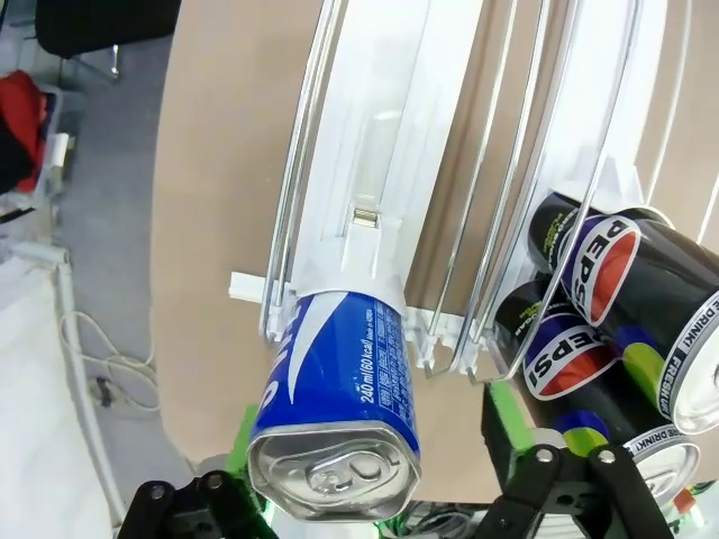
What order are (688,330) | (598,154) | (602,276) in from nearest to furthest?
(688,330), (602,276), (598,154)

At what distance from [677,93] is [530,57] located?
0.11 metres

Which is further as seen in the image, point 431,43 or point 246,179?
point 246,179

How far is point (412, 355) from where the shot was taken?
0.846 feet

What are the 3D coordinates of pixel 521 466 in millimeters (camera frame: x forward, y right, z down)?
(94, 40, 46)

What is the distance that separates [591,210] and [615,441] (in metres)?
0.10

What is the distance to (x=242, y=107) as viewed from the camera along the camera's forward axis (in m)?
0.19

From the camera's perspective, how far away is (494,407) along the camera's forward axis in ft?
0.41

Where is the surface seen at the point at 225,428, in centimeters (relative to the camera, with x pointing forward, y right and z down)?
(28.9, -11.0, 10.6)

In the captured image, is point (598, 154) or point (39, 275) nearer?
point (598, 154)

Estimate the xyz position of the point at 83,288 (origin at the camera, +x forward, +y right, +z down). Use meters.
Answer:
(1.238, -1.040, -0.011)

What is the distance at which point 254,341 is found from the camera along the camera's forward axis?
0.26m

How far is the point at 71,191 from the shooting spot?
1.10 m

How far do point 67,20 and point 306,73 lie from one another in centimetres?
81.3

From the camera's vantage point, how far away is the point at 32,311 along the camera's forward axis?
3.507 feet

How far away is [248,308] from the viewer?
9.61 inches

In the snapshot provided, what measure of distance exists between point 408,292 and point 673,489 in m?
0.17

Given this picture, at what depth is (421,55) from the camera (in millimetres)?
179

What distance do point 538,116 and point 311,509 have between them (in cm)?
21.1

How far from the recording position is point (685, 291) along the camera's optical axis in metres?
0.10

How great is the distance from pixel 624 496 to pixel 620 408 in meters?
0.06

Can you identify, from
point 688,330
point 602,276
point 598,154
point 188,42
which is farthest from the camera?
point 598,154

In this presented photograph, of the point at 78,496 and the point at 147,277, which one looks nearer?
the point at 147,277
